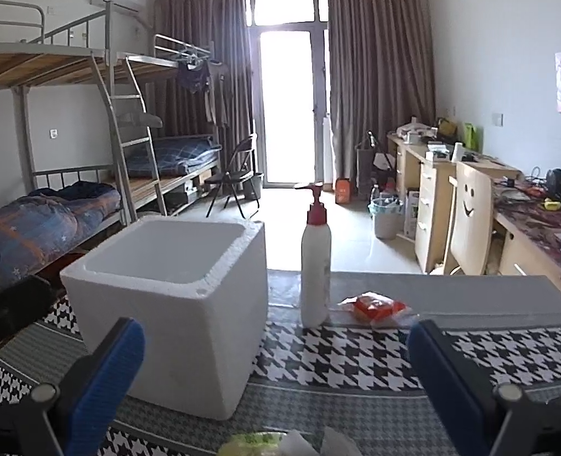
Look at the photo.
Estimate the true distance between the white foam box at pixel (179,309) and the yellow-green packet at pixel (256,455).
(a) 14 cm
(b) 25 cm
a
i need the depth for the pump bottle at pixel (315,263)
(a) 17 cm
(b) 42 cm
(c) 26 cm
b
what is distance between the houndstooth tablecloth at pixel (346,364) and the pump bottle at pixel (315,263)
(a) 25 cm
(b) 13 cm
b
From the viewpoint of this shot, is the white foam box at pixel (179,309) under 20 cm away?
(a) No
(b) Yes
a
Which of the spot at pixel (149,125) or the red packet at pixel (377,307) is the shorter distance from the camera?
(a) the spot at pixel (149,125)
(b) the red packet at pixel (377,307)
b
The houndstooth tablecloth at pixel (346,364) — depth?
(a) 82 cm
(b) 8 cm
(c) 18 cm
(d) 38 cm
d
Distance to the spot at pixel (511,155) exceeds distance to the spot at pixel (70,450) by how much?
(a) 163 cm
(b) 771 cm
(c) 459 cm
(d) 273 cm
a
